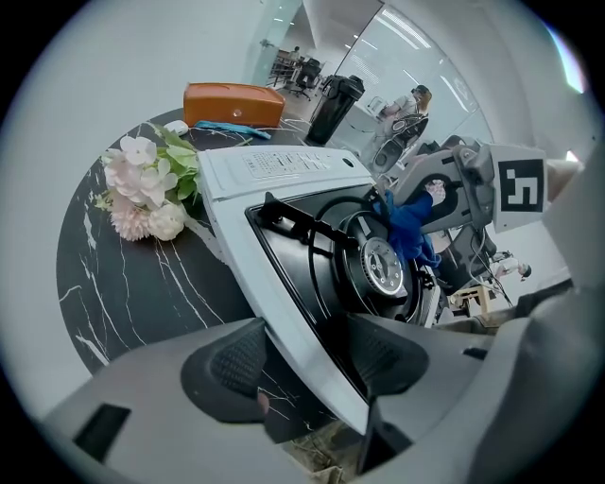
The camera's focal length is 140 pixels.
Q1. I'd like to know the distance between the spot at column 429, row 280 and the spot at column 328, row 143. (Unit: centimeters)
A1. 46.9 cm

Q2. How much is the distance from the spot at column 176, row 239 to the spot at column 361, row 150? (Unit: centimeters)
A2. 274.2 cm

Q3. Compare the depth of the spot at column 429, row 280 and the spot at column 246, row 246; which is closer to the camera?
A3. The spot at column 246, row 246

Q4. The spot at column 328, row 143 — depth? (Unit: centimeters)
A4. 41.1 cm

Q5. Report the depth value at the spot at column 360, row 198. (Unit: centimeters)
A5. 18.0 cm

